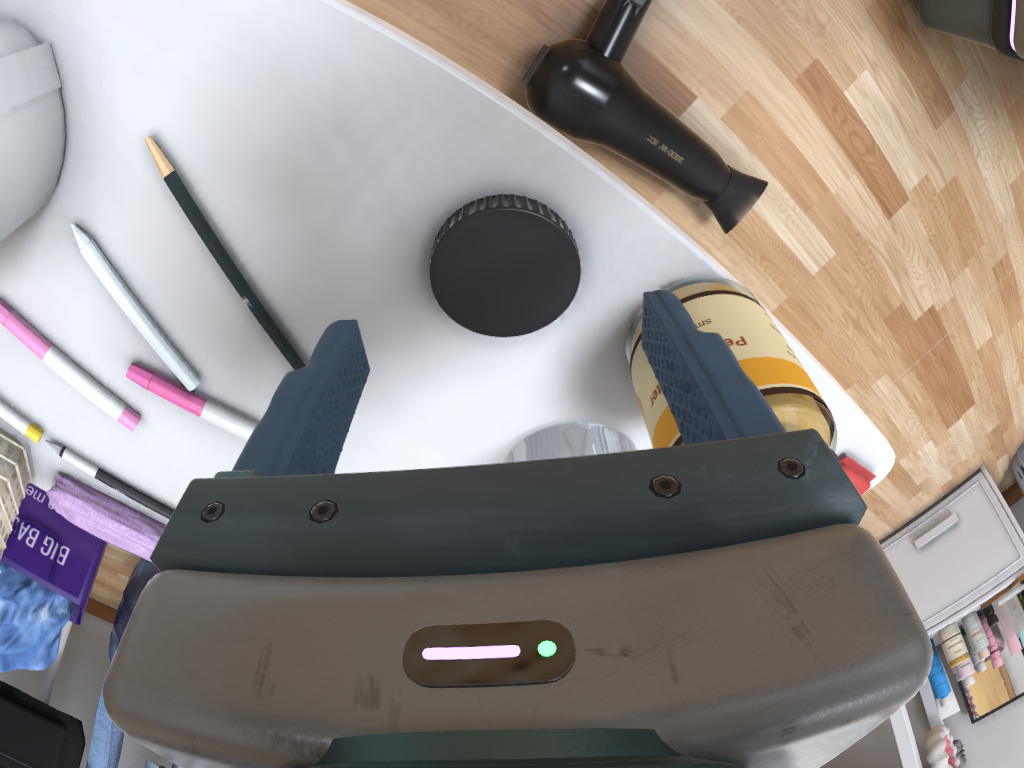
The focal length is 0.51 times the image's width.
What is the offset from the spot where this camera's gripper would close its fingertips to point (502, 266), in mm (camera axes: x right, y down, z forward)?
(-1, -33, 53)

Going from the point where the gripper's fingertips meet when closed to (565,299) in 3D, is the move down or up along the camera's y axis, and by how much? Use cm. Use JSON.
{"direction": "up", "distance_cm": 2.1}

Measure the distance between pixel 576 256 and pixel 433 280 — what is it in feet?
0.204

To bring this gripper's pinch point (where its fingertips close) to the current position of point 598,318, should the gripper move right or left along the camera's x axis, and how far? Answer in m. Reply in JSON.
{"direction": "right", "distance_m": 0.047}

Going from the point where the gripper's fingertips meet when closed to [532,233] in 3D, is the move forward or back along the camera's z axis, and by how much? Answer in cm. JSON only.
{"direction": "forward", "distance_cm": 4.3}

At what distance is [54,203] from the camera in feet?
0.600

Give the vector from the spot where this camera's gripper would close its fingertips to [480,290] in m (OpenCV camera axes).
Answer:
(-0.010, -0.024, 0.061)

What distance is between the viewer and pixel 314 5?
5.84 inches

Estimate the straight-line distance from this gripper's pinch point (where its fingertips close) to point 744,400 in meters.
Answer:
0.082

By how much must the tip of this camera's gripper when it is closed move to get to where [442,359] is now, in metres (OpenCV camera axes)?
(-0.033, 0.004, 0.106)

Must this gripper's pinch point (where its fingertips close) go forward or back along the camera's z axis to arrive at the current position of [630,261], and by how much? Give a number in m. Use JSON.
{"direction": "forward", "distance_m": 0.070}

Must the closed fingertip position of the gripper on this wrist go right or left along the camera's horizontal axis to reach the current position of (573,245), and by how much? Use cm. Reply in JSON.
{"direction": "right", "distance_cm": 2.9}

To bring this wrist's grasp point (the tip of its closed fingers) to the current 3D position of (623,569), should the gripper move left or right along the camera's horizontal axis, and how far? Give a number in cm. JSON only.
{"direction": "right", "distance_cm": 1.7}

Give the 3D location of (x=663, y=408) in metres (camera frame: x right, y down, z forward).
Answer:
(0.062, 0.010, 0.206)

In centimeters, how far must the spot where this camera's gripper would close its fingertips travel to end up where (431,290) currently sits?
7.4

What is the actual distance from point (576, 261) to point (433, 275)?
6.2 centimetres

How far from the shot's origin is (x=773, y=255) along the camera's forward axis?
575 millimetres

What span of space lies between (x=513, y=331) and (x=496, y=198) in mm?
63

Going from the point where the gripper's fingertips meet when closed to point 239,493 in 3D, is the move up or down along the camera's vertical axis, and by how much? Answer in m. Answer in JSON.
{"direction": "down", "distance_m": 0.035}

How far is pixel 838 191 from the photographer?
20.15 inches
